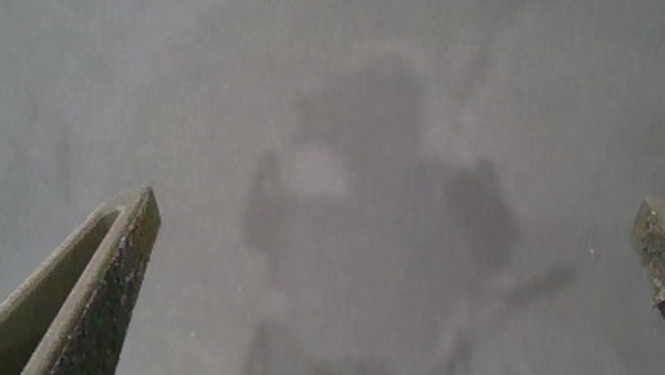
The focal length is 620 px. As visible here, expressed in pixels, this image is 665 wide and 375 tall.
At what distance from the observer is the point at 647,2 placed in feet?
0.95

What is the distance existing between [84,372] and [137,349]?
267 millimetres

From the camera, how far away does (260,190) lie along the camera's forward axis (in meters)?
0.32

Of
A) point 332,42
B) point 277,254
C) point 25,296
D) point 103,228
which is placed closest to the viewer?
point 25,296

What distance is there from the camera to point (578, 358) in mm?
323

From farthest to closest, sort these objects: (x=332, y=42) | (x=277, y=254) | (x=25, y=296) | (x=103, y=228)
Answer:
1. (x=277, y=254)
2. (x=332, y=42)
3. (x=103, y=228)
4. (x=25, y=296)

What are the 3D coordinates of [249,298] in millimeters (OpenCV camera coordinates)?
(-45, 60, 330)

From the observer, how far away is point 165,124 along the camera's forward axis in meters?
0.32

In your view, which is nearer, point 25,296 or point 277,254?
point 25,296

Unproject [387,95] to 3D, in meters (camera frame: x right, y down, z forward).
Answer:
(0.027, -0.045, 0.306)

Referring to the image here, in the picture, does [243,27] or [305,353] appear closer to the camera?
[243,27]

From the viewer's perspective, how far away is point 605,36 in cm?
29.5

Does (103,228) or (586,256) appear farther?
(586,256)

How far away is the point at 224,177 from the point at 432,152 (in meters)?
0.11

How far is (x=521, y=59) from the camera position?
0.982 ft

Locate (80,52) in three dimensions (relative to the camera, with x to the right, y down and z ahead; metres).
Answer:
(-0.125, -0.067, 0.311)

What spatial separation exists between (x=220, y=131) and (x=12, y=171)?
0.11 meters

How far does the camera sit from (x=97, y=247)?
107mm

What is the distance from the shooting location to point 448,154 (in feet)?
1.01

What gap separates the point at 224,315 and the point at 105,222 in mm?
228

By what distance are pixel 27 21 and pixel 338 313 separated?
0.21 meters

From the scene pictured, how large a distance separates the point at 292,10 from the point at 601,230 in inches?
7.46

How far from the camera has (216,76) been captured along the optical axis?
0.31 metres
